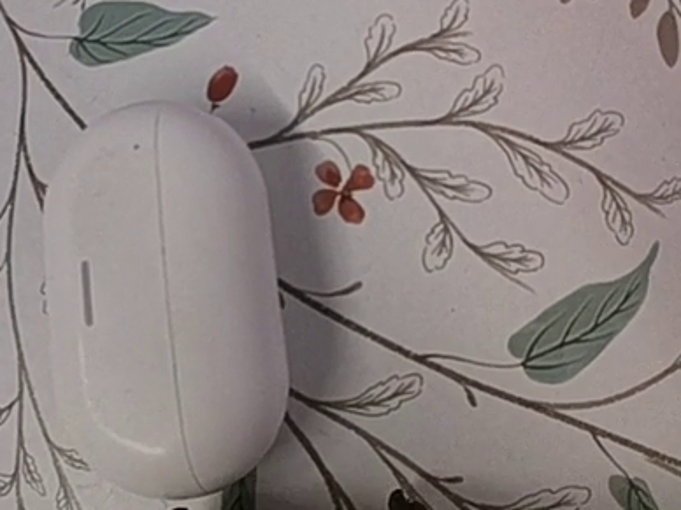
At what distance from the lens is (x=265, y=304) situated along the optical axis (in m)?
0.092

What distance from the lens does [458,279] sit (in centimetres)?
10.6

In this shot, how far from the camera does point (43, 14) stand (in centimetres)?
12.1

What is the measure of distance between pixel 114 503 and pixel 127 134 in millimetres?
69

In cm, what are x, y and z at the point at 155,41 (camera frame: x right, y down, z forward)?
(-3.9, -4.6, 11.8)

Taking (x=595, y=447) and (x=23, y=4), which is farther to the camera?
(x=23, y=4)

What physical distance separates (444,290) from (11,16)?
118 mm

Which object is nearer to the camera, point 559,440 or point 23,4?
point 559,440

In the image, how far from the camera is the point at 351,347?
10.5cm

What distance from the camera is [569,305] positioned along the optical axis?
0.104 m

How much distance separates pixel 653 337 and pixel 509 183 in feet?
0.132

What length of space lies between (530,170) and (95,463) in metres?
0.092

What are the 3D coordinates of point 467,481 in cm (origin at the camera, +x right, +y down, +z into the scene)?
(2.3, 4.0, 10.0)

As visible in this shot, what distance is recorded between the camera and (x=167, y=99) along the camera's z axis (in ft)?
0.378

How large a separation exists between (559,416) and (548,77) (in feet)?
0.211

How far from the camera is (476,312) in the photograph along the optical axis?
105 millimetres

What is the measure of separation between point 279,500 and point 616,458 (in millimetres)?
62

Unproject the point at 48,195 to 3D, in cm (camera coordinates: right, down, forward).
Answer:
(-4.9, -1.0, 9.2)

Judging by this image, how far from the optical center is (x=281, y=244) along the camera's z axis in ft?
0.357

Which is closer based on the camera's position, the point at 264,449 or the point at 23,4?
the point at 264,449

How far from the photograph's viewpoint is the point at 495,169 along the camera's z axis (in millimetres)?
109
